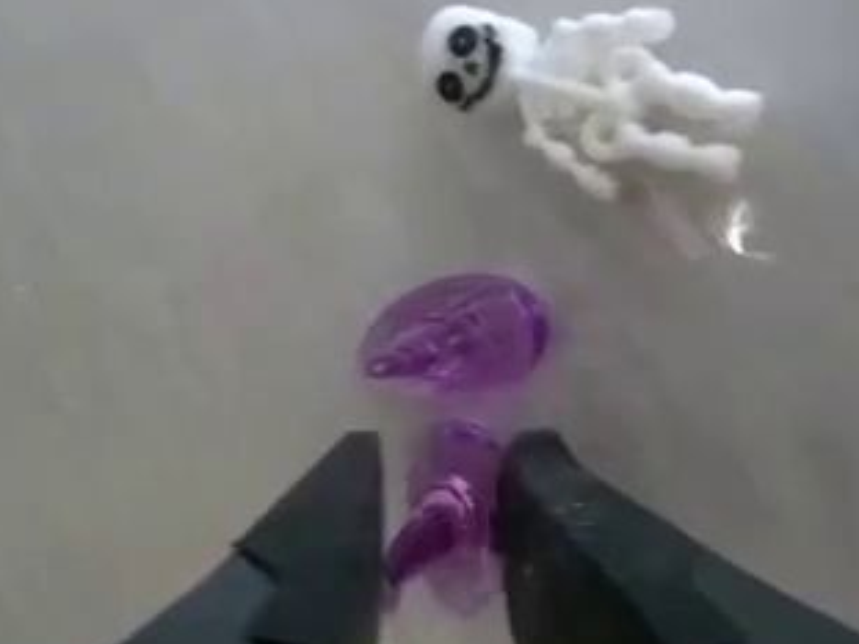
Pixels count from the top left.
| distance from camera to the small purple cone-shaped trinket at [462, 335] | 10.3 centimetres |
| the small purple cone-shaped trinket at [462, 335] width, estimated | 1.3 centimetres |
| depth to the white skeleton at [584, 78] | 8.8 centimetres |
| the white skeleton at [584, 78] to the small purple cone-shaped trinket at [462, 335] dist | 3.1 centimetres |
